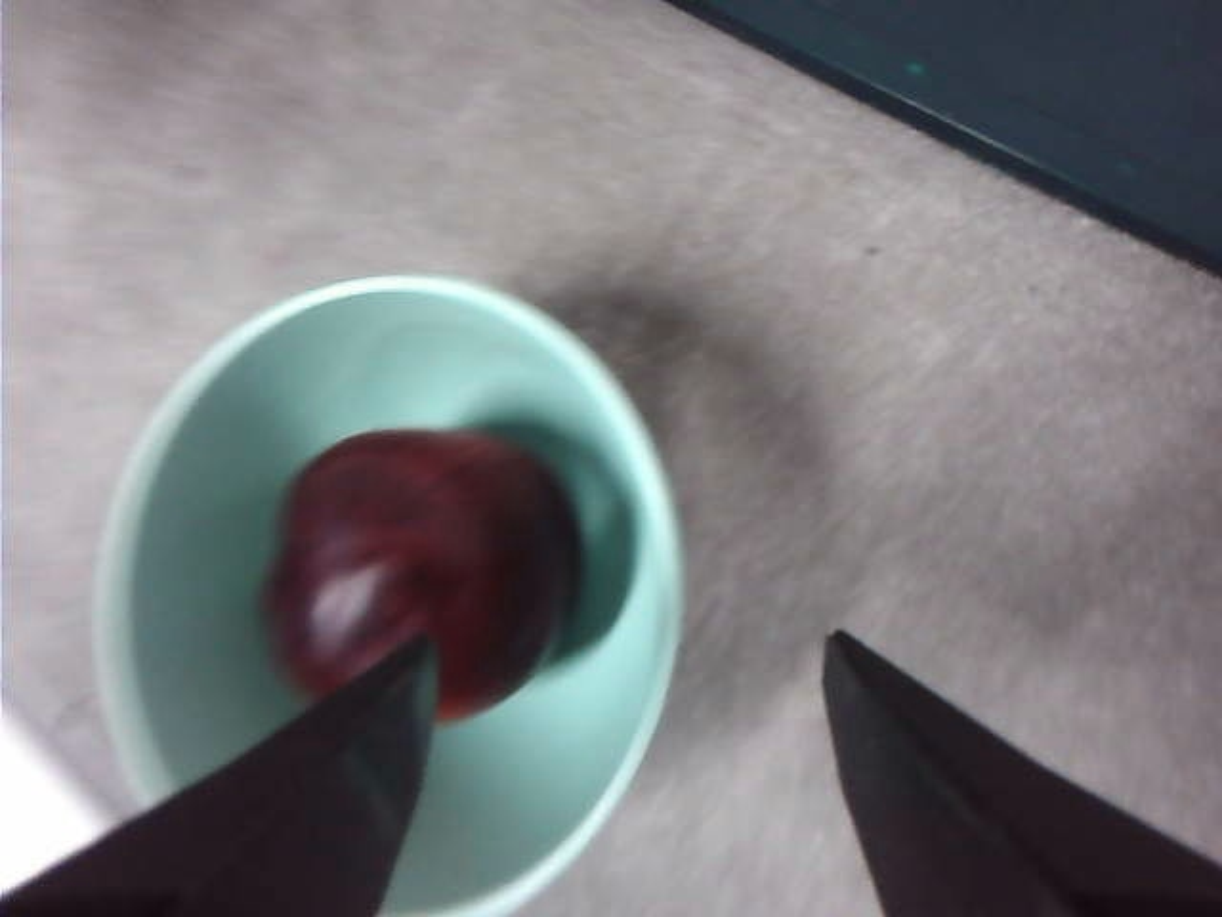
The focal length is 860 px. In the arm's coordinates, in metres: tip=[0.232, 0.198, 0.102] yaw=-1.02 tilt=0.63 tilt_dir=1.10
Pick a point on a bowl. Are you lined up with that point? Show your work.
Bowl: pixel (350, 358)
Where the gripper would land if it went straight down: (744, 637)
Error right in the image ≈ -0.079 m
Error up in the image ≈ 0.059 m
Image right, in the arm's axes = (cos(yaw), sin(yaw)) = (cos(-1.02), sin(-1.02)) = (0.523, -0.852)
Image up, in the arm's axes = (-sin(yaw), cos(yaw)) = (0.852, 0.523)
Move = error right × image right + error up × image up = -0.079 × (0.523, -0.852) + 0.059 × (0.852, 0.523) = (0.009, 0.098) m
Goal = tip + move = (0.232, 0.198) + (0.009, 0.098) = (0.241, 0.296) m
Distance to move = √(0.009² + 0.098²) = 0.098 m
Lined up (within 0.02 m)? 0.098 ≥ 0.02, so no
